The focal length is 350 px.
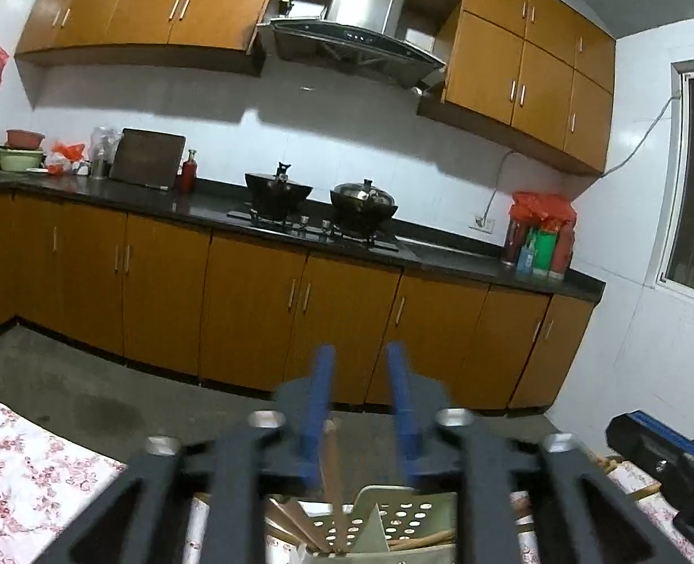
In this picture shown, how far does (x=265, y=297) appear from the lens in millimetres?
1347

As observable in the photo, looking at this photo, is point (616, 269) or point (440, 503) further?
point (616, 269)

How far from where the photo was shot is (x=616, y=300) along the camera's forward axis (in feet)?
4.702

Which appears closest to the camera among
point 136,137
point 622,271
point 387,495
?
point 387,495

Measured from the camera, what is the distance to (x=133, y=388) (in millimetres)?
1268

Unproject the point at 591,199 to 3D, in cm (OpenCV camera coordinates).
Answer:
(148.5, -48.4, 169.5)

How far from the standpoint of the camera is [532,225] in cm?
182.7

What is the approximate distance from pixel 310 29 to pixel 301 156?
693 millimetres

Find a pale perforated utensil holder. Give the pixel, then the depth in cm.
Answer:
[378,536], 22.0 cm

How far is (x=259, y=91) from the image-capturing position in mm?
1623

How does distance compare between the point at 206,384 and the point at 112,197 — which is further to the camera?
the point at 206,384

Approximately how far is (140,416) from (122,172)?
49.88 inches

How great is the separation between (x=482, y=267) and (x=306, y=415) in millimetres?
1646

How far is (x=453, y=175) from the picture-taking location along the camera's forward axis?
6.127 ft

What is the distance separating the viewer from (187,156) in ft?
5.448

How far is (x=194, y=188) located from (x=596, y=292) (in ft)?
7.461

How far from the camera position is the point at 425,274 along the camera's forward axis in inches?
55.00

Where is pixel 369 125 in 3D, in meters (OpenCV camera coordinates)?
(0.119, -0.839, 1.741)
